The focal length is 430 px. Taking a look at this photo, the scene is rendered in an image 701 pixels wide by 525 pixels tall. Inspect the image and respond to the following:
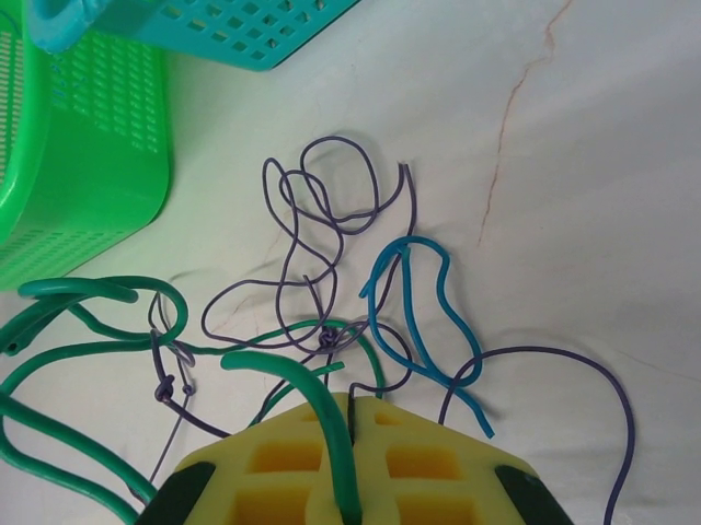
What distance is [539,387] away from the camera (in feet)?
0.48

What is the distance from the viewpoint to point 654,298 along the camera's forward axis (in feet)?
0.43

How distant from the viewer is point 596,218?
14.5cm

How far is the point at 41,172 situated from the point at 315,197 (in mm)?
131

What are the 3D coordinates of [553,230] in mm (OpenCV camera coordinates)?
(73, -11, 152)

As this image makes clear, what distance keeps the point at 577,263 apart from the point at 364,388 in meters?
0.10

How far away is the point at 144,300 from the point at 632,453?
275 mm

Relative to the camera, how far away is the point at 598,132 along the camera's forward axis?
0.15 meters

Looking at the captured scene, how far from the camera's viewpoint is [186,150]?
11.10 inches

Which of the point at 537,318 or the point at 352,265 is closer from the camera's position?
the point at 537,318

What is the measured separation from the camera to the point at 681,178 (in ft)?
0.43

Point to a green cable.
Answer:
[287, 366]

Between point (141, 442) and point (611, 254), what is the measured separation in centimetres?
27.7

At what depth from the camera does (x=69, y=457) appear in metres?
0.31

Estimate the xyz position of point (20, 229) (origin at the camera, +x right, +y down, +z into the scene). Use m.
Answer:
(-0.169, -0.017, 0.219)

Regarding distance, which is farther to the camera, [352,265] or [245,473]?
[352,265]

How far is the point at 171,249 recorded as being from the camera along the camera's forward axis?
0.28 m

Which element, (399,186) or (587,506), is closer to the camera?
(587,506)
